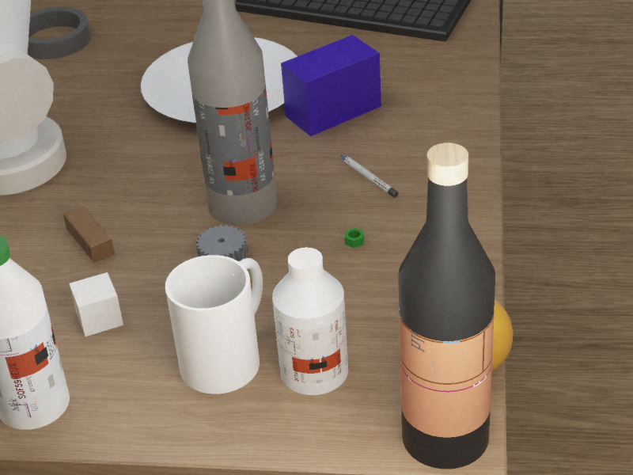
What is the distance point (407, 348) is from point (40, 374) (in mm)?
332

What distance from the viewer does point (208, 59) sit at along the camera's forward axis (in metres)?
1.247

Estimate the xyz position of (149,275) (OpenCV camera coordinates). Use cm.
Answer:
(-17.1, 3.9, 130.8)

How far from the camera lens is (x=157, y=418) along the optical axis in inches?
45.31

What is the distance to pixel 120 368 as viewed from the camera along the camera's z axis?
1204 mm

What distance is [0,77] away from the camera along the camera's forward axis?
4.430 feet

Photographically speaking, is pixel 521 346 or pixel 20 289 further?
pixel 521 346

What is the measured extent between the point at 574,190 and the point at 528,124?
0.783 feet

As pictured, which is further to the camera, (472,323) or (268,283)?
(268,283)

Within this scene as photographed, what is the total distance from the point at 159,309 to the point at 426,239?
0.393 m

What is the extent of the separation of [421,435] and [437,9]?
0.767m

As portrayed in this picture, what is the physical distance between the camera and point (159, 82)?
1.578m

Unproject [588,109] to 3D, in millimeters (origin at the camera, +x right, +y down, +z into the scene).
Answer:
(569, -267, 2660)

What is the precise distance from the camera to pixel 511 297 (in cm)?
222.0

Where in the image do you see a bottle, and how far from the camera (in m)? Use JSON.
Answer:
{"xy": [310, 325], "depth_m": 1.108}

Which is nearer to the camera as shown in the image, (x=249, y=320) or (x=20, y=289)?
(x=20, y=289)

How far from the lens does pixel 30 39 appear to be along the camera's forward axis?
65.20 inches

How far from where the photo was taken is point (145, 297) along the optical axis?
1.282 meters
